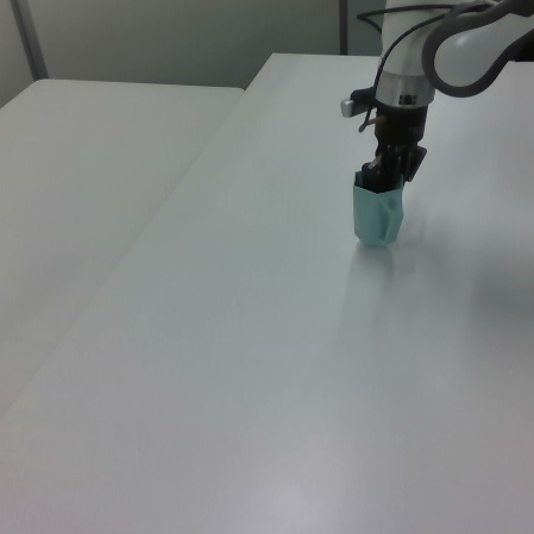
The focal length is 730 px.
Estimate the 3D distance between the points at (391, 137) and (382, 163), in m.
0.054
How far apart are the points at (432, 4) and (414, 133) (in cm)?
19.0
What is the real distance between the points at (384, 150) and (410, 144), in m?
0.058
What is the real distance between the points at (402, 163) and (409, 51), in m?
0.191
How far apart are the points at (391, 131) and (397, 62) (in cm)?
10.5
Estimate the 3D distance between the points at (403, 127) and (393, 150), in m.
0.045
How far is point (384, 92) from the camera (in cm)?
105.8
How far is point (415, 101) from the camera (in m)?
1.047
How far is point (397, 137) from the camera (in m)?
1.084
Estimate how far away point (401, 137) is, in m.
1.083
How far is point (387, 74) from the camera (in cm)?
104.3
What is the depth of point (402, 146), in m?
1.120
